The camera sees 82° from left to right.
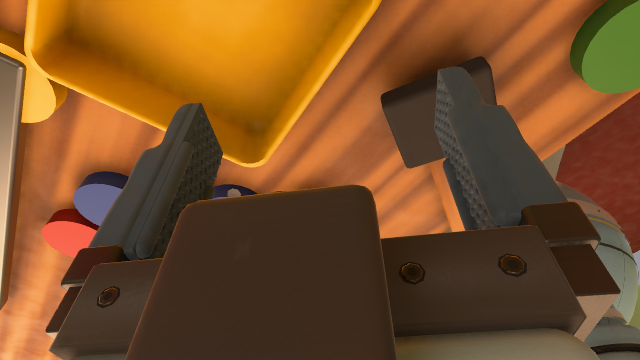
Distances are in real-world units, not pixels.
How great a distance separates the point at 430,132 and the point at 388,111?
2.8 centimetres

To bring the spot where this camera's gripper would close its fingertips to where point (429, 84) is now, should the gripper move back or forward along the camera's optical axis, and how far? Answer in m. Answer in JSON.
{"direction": "forward", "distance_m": 0.033}

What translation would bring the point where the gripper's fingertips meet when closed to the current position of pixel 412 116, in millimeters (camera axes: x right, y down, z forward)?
(49, -6, 41)

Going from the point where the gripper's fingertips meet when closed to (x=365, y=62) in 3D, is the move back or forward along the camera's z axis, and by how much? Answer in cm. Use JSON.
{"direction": "forward", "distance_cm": 5.0}

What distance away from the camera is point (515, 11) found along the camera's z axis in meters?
0.186

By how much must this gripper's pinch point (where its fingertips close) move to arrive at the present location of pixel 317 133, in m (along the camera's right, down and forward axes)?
(-0.002, -0.003, 0.084)

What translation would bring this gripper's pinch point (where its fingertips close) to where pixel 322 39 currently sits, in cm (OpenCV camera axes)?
(0.1, -4.4, 3.3)

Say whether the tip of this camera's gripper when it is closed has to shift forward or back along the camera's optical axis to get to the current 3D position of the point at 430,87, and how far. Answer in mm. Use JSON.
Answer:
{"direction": "forward", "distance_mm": 31}

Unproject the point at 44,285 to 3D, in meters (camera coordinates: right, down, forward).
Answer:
(-0.279, 0.107, 0.372)

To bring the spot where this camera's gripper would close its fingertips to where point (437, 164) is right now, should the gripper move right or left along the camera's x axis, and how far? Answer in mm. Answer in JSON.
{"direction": "right", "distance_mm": 76}

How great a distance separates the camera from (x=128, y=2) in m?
0.180

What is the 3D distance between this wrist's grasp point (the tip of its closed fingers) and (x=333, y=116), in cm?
7.6

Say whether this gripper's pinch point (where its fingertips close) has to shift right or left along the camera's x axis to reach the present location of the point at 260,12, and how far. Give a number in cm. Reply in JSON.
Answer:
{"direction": "left", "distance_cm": 3.0}

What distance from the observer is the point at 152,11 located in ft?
0.601

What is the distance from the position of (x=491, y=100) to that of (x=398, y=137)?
0.166 ft

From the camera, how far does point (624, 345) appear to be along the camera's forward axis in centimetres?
59.9

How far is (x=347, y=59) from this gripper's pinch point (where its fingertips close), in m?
0.065

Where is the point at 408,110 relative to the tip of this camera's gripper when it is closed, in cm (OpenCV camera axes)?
(4.7, -0.9, 3.8)

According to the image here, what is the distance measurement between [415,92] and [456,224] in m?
0.132

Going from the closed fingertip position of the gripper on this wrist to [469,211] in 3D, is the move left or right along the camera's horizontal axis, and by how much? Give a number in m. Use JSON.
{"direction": "right", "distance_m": 0.047}
